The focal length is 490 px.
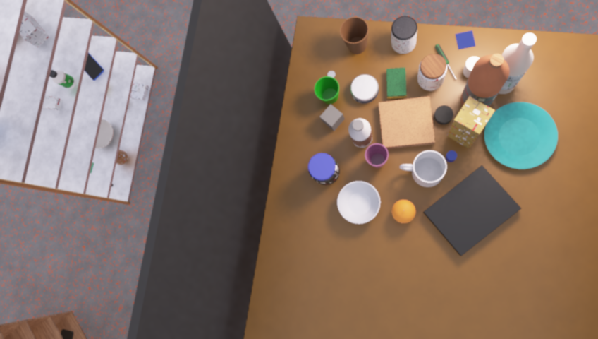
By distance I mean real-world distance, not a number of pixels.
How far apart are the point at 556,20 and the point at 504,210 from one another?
1.397 meters

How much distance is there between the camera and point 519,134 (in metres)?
1.407

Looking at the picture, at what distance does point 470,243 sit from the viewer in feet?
4.468

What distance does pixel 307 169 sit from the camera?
59.67 inches

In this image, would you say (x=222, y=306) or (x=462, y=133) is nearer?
(x=462, y=133)

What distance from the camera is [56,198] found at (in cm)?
266.1

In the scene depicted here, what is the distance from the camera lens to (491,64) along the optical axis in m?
1.153

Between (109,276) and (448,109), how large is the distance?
1.930 m

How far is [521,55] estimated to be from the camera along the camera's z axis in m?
1.210

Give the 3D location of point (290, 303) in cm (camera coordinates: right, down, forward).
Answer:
(-2.6, 39.8, 146.1)

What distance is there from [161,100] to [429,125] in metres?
1.658

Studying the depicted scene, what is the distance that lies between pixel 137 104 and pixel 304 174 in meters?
1.478

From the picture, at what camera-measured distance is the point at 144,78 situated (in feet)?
8.708

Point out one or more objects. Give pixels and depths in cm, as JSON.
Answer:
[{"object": "jar", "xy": [431, 72], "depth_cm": 137.6}, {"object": "sponge", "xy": [396, 82], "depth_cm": 147.6}, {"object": "tile", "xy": [465, 39], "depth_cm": 148.1}, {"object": "bowl", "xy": [358, 202], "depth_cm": 146.5}]

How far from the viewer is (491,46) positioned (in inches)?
57.71

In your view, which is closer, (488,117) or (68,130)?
(488,117)

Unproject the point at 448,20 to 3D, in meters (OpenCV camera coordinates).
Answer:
(0.733, -0.729, 2.399)
